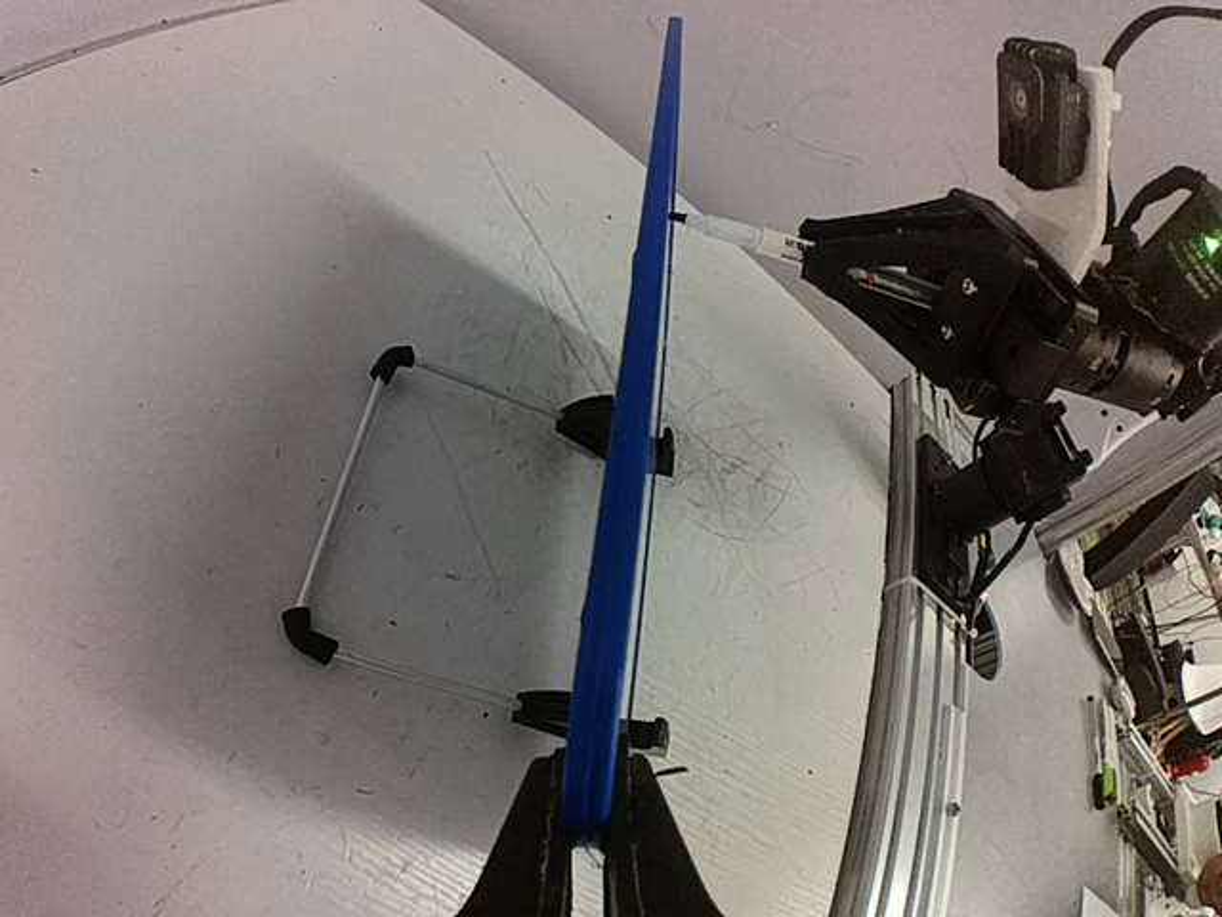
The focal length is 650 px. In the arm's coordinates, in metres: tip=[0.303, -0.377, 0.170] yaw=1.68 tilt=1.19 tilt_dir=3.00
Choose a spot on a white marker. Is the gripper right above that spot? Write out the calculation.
White marker: pixel (770, 243)
Where the gripper would land: (363, 822)
Error right in the image ≈ 0.071 m
Error up in the image ≈ 0.184 m
Image right, in the arm's axes = (cos(yaw), sin(yaw)) = (cos(1.68), sin(1.68)) = (-0.109, 0.994)
Image up, in the arm's axes = (-sin(yaw), cos(yaw)) = (-0.994, -0.109)
Move = error right × image right + error up × image up = 0.071 × (-0.109, 0.994) + 0.184 × (-0.994, -0.109) = (-0.191, 0.051) m
Goal = tip + move = (0.303, -0.377) + (-0.191, 0.051) = (0.112, -0.326) m
Distance to move = √((-0.191)² + 0.051²) = 0.198 m
Lined up (within 0.02 m)? 0.198 ≥ 0.02, so no
